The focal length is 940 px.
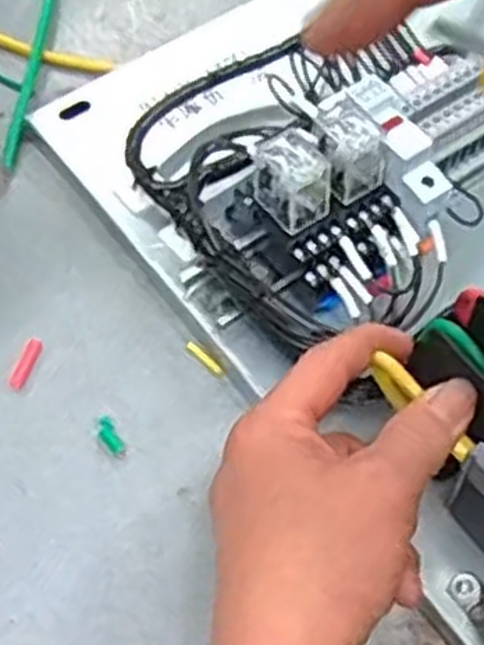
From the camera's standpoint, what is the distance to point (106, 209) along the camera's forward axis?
0.48 metres

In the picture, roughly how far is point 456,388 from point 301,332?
8.1 centimetres

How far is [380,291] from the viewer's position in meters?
0.43

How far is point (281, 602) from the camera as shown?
293mm

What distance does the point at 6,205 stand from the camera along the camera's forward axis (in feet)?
1.64

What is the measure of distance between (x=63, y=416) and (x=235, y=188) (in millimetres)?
139

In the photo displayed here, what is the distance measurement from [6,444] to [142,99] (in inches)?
8.20

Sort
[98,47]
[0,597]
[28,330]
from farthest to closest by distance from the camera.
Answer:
[98,47] > [28,330] > [0,597]

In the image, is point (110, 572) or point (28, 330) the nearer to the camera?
point (110, 572)

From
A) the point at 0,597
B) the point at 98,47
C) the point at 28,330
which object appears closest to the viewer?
the point at 0,597

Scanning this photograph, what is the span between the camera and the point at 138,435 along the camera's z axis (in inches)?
16.97

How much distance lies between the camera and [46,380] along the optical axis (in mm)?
446

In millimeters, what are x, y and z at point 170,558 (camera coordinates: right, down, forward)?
(-31, 102, 399)

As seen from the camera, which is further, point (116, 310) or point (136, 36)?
point (136, 36)

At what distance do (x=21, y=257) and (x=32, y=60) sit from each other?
0.14 m

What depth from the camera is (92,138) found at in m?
0.51

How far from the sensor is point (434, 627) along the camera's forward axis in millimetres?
378

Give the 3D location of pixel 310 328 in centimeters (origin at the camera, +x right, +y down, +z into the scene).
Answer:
(3.1, 0.3, 41.9)

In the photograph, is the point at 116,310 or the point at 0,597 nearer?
the point at 0,597

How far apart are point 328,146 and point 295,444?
0.15 m

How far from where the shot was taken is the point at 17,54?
556 mm

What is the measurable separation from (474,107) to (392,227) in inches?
2.66

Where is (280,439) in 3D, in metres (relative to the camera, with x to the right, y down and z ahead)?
(0.014, 0.042, 0.333)
